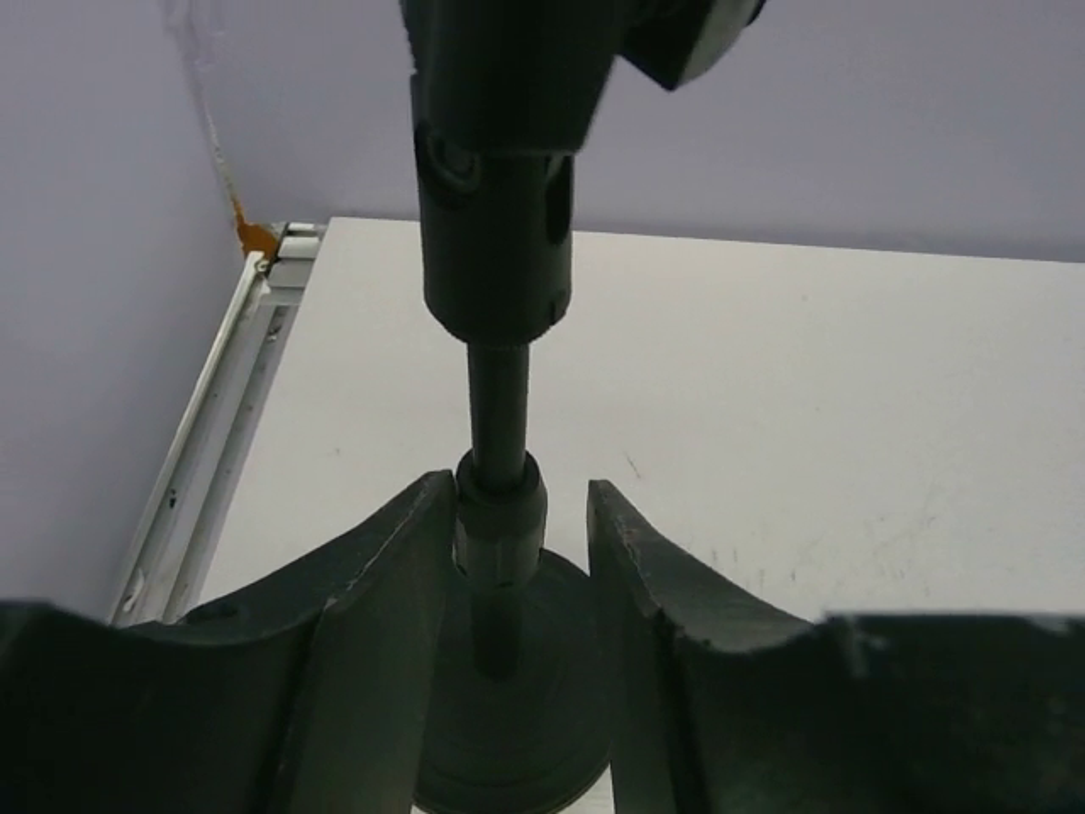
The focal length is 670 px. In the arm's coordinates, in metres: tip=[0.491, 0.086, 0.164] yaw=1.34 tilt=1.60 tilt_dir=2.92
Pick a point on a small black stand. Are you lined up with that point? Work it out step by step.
Small black stand: at (499, 399)
Where the gripper would land if lowered vertically: (516, 491)
Error right in the image ~ -0.004 m
Error up in the image ~ 0.004 m
Image right, in the arm's axes = (cos(yaw), sin(yaw)) = (cos(1.34), sin(1.34)) = (0.229, 0.973)
Image up, in the arm's axes = (-sin(yaw), cos(yaw)) = (-0.973, 0.229)
Move = error right * image right + error up * image up = -0.004 * (0.229, 0.973) + 0.004 * (-0.973, 0.229) = (-0.005, -0.003) m
New position = tip + move = (0.491, 0.086) + (-0.005, -0.003) = (0.486, 0.083) m
Distance to move = sqrt((-0.005)**2 + (-0.003)**2) = 0.006 m
Lined up (within 0.02 m)? 0.006 < 0.02, so yes
